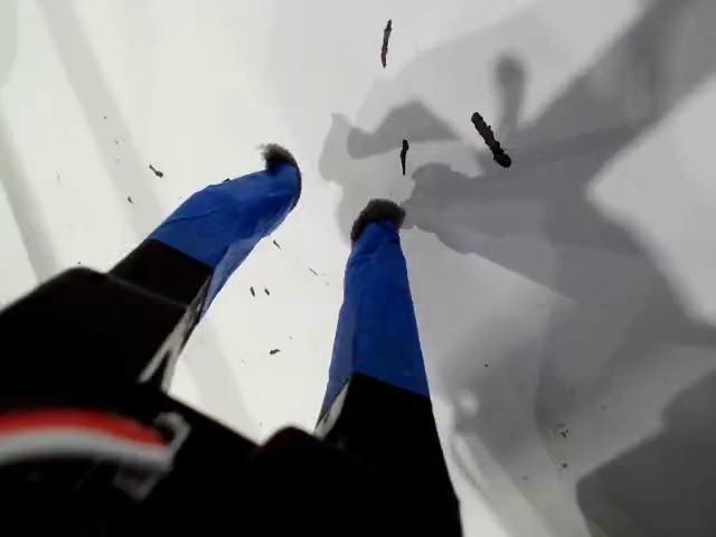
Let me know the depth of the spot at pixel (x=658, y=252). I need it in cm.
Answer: Its depth is about 13.2cm.
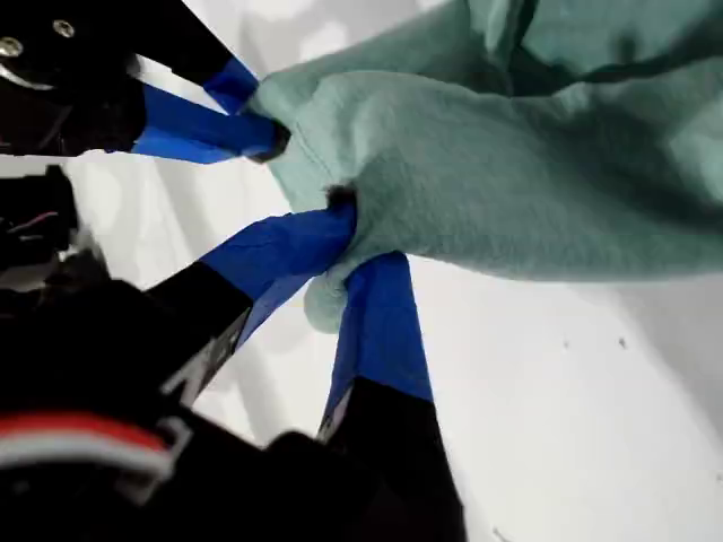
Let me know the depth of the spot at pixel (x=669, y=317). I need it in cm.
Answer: Its depth is about 23.4cm.
